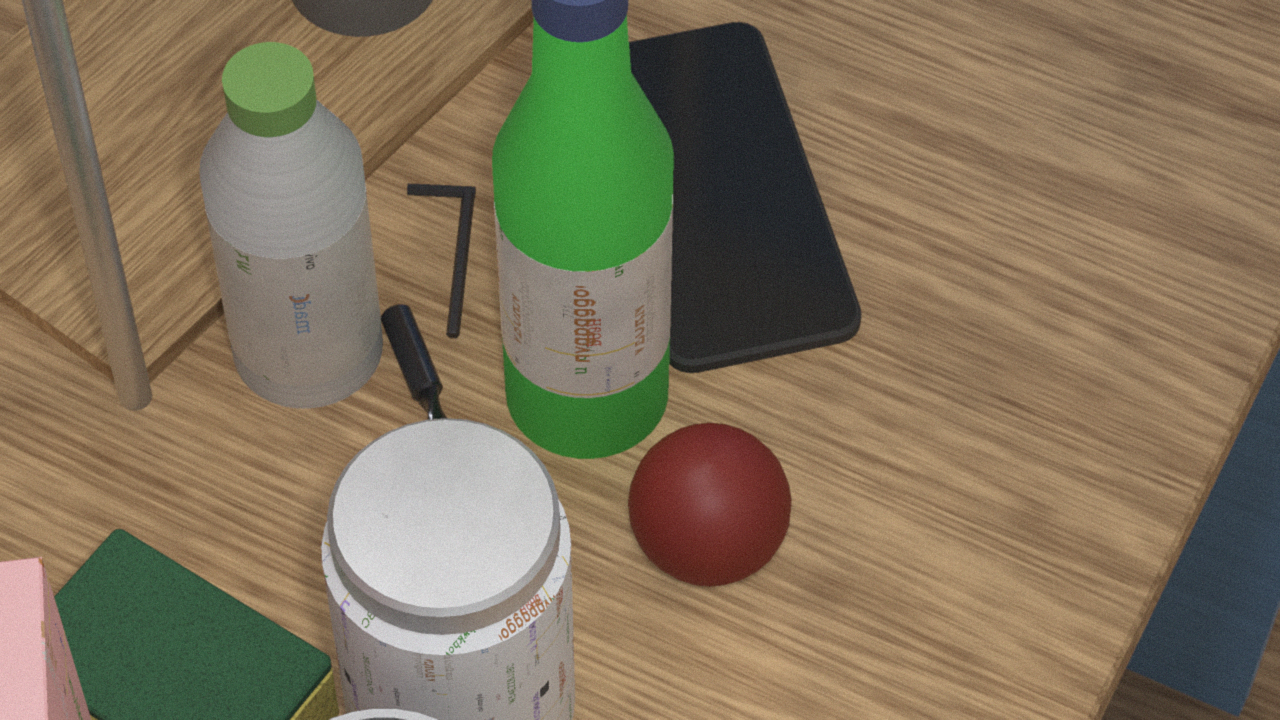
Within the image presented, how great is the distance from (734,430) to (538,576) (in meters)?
0.140

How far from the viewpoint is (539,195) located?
3.281 feet

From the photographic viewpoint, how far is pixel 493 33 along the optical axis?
3.996 feet

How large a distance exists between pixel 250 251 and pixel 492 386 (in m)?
0.123

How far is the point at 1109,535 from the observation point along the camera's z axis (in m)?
1.100

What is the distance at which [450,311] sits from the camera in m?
1.150

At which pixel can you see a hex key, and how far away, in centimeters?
[461,244], 116.6 centimeters

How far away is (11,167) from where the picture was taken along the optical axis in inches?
46.44

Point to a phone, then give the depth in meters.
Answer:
(741, 206), 1.172 meters

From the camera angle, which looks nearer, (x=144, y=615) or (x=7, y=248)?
(x=144, y=615)

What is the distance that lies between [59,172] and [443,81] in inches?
5.97

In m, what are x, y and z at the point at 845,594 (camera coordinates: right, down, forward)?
(0.072, 0.082, 1.086)

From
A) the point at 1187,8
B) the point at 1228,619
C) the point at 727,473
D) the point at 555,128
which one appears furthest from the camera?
the point at 1228,619

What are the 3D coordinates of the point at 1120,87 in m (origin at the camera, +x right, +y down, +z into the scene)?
(0.189, -0.107, 1.216)

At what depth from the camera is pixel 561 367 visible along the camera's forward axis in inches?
42.16

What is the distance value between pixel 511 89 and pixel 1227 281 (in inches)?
11.29

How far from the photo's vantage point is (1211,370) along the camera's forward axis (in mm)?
1140

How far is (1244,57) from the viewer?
4.020ft

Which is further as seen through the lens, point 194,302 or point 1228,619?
point 1228,619
